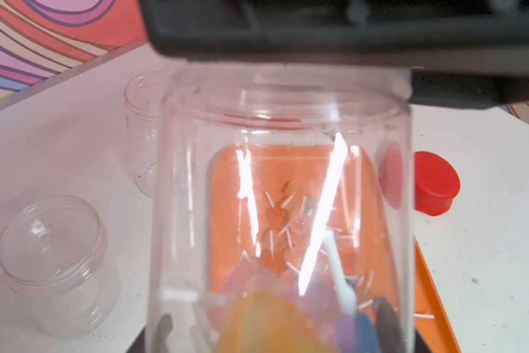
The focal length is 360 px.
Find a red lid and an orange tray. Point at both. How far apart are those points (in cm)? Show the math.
Red lid: at (436, 179), depth: about 41.5 cm
Orange tray: at (436, 329), depth: about 32.7 cm
Gap across the image: about 12.7 cm
Depth gap = 41.5 - 32.7 = 8.8 cm
Straight-line distance = sqrt(gap across the image^2 + depth gap^2) = sqrt(12.7^2 + 8.8^2) = 15.5 cm
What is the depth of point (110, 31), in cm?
53.6
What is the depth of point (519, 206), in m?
0.445
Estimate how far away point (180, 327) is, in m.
0.070
